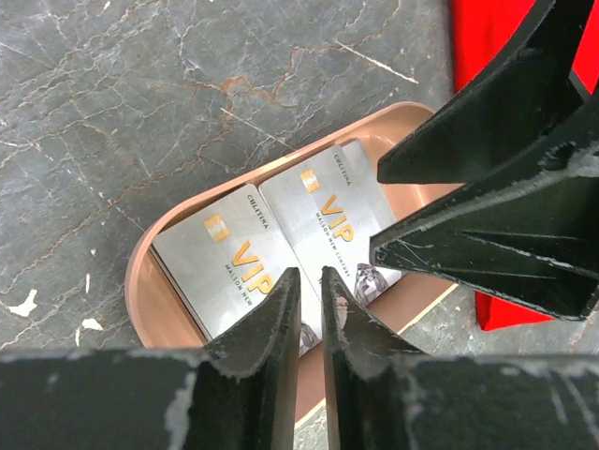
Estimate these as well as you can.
- Report the depth difference of the spot at (x=143, y=331) with respect to the spot at (x=572, y=122).
- 5.6 cm
- How far off is the spot at (x=491, y=254) from whoever took this picture?
- 14.6 cm
- Distance of the spot at (x=197, y=185) relative to the spot at (x=382, y=275)?
- 11.2 cm
- Camera-to-spot at (x=197, y=185) range?
- 19.8 cm
- Find the distance between the spot at (x=61, y=333) and the camera.
- 16.6 cm
- The spot at (x=197, y=147) is how far from the camera?
- 19.9 cm
- How far into the scene is the spot at (x=382, y=275), counting from the camera?
- 22.9 cm
- How much distance lies between the spot at (x=197, y=147) and the spot at (x=491, y=254), point to point?
- 14.1 cm
